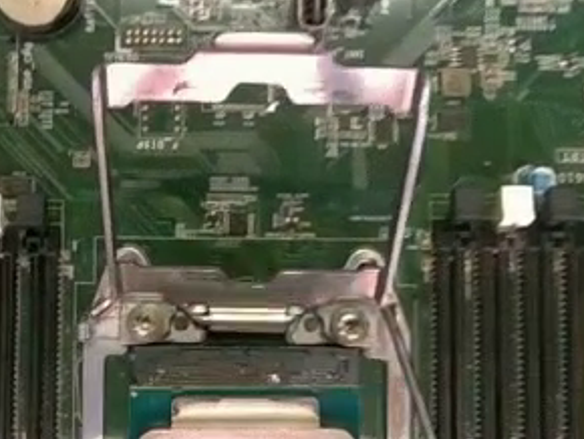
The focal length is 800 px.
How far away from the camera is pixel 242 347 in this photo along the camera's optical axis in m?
0.172

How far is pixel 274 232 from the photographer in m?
0.189

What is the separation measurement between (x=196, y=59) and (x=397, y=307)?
0.074m

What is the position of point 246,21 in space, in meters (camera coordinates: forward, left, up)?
(0.189, 0.011, 0.047)

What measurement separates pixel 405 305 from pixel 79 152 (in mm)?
84

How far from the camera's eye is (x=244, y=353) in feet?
0.556

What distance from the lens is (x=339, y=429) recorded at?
0.161 metres

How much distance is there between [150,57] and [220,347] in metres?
0.069

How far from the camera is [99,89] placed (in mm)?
182

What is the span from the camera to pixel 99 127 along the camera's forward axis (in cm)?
18.3

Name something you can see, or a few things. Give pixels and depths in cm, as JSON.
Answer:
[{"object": "cpu cover", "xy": [254, 79], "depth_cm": 18.8}]

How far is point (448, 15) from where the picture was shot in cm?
19.4

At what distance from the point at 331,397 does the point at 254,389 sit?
0.015 m

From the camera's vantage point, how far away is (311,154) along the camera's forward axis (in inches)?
7.50

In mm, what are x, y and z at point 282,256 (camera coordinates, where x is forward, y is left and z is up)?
(189, 2, -9)
